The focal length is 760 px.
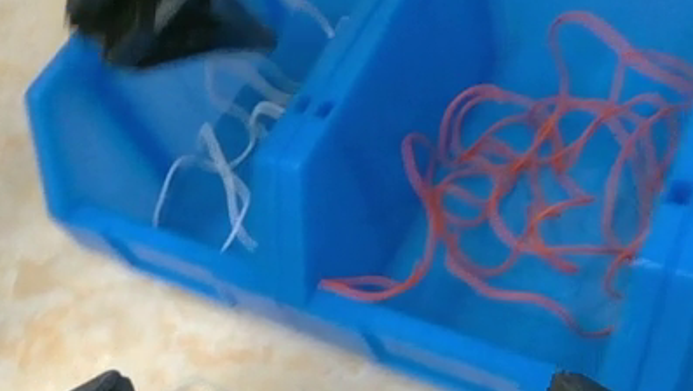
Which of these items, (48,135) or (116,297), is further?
(116,297)

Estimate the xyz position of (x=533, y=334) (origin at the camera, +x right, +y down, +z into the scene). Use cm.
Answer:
(8.8, 6.5, 34.8)

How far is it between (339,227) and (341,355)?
0.075 m

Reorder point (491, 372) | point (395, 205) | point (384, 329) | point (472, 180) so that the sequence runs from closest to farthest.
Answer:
1. point (491, 372)
2. point (384, 329)
3. point (395, 205)
4. point (472, 180)

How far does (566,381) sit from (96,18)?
0.849ft

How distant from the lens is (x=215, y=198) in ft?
1.472

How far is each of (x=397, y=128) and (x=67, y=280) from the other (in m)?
0.226

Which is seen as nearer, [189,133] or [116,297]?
[116,297]

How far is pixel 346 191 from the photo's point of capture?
13.22 inches

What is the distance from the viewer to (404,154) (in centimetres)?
37.6

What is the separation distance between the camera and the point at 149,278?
17.14 inches

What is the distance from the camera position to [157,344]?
40.6 cm

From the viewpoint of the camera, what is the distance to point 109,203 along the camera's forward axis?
41.9cm

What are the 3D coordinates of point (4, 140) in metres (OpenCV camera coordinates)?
(-0.241, -0.038, 0.543)

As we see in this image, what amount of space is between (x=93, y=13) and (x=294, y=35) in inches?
8.21

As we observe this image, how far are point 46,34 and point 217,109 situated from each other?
210 mm

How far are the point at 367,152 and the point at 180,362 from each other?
0.154 m

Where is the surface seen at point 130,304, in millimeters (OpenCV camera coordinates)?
(-123, 63, 428)

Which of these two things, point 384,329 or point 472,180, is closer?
point 384,329

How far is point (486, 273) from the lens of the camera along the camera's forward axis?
0.374 m

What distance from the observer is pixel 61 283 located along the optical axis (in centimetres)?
45.1

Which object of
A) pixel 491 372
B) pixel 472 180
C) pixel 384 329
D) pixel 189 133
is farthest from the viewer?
pixel 189 133

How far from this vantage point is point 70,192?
0.399 meters
